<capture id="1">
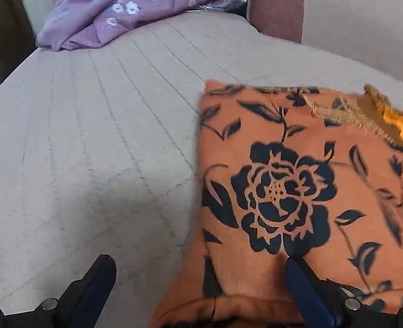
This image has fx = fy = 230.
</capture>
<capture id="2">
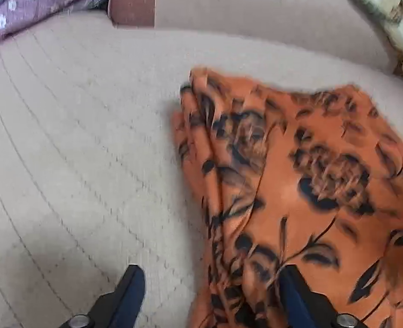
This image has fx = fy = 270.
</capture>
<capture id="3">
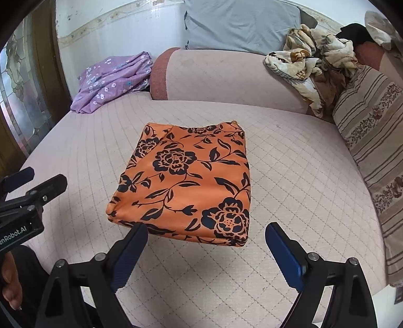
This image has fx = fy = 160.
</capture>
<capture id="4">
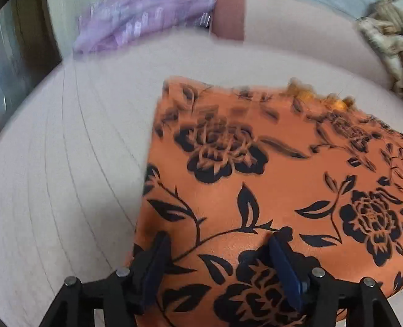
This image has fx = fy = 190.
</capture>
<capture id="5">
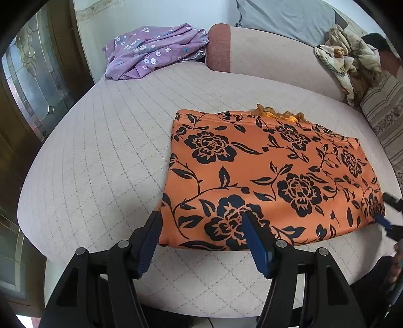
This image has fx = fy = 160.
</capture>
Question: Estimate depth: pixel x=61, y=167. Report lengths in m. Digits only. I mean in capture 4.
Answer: 0.169

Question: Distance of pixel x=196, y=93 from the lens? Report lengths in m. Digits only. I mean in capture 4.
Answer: 0.207

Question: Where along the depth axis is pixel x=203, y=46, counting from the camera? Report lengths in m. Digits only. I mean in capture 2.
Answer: 0.427

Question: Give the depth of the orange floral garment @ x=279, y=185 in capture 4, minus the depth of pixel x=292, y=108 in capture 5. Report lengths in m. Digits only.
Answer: -0.241

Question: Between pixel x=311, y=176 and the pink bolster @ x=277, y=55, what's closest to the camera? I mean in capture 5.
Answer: pixel x=311, y=176

